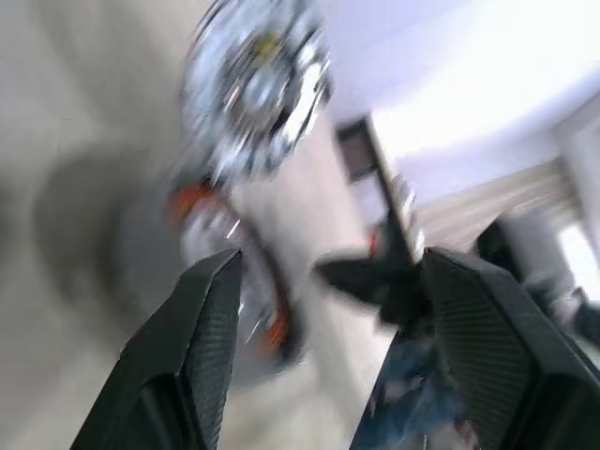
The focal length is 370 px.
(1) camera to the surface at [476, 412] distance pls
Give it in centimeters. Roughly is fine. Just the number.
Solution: 7
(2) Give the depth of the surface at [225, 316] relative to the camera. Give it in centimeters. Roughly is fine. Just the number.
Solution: 8
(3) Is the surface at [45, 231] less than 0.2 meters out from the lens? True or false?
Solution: true
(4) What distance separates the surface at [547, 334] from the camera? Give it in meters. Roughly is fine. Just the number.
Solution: 0.06
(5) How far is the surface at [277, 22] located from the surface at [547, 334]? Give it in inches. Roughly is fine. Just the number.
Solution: 6
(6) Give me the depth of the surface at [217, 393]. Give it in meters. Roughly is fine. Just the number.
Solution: 0.07
